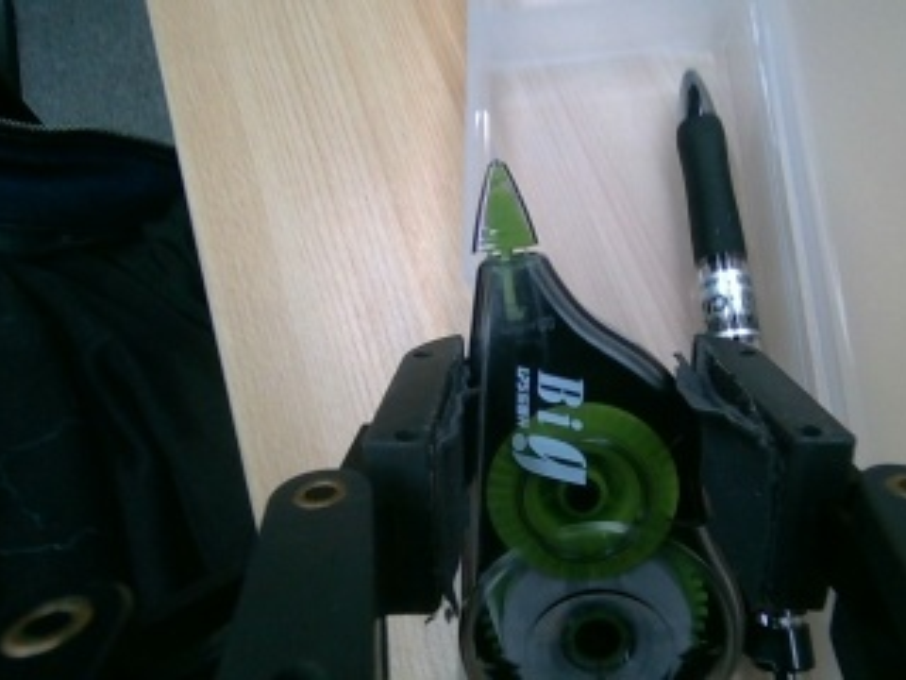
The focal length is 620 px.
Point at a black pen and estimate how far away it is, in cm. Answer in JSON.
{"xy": [720, 253], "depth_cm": 14.1}
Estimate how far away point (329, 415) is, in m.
0.15
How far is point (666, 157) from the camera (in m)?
0.16
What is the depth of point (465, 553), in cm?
8.8
